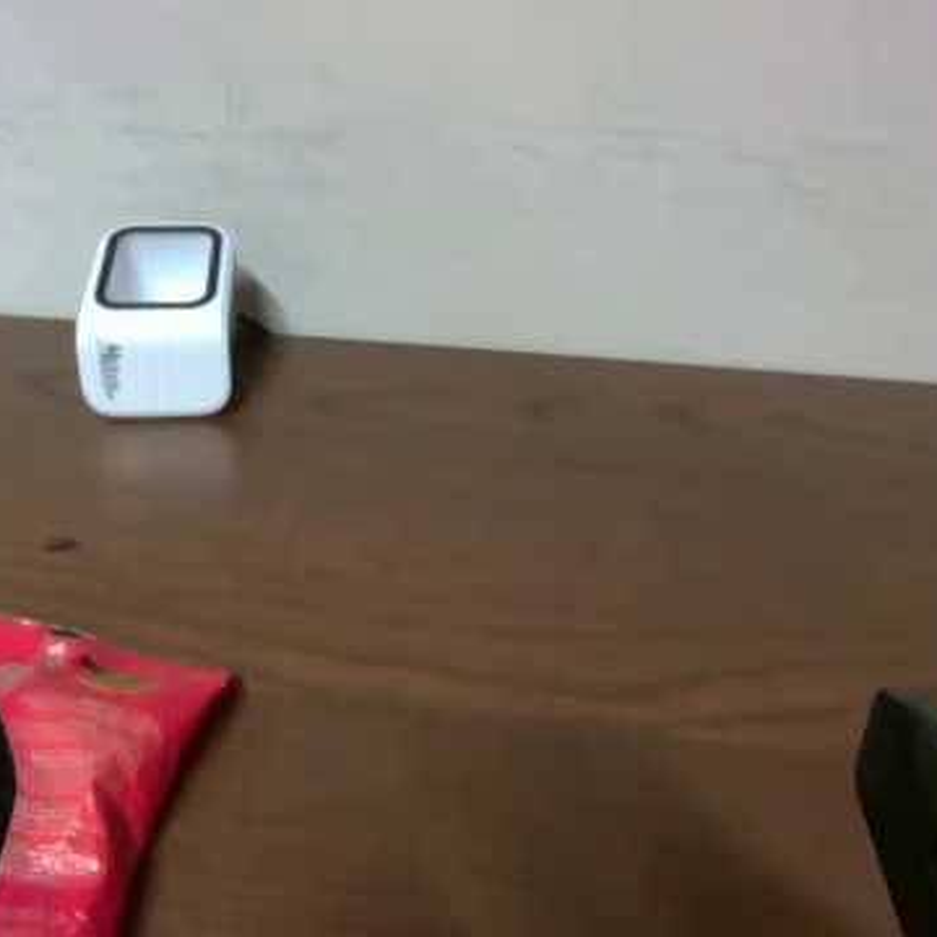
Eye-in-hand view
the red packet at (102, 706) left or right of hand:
left
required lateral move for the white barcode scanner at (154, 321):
left
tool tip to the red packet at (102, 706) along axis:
14.1 centimetres
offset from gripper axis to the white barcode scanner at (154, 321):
left: 15.4 centimetres; down: 5.3 centimetres
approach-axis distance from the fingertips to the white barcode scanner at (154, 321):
39.6 centimetres
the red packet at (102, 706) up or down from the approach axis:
down
